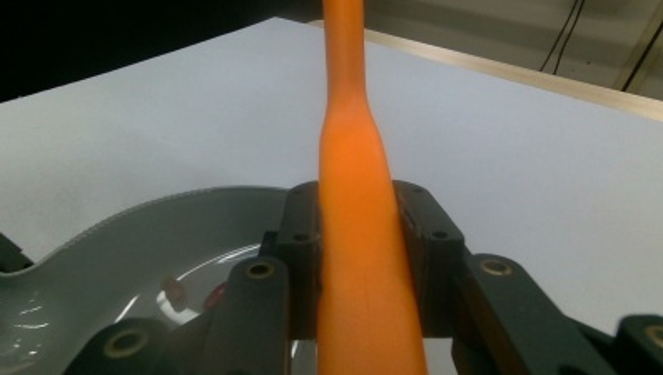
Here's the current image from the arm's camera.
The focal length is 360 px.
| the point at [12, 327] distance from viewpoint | 0.143 m. |
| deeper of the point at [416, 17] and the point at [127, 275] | The point at [416, 17]. |
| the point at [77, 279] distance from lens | 0.156 m. |
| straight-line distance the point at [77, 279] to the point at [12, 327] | 0.027 m. |
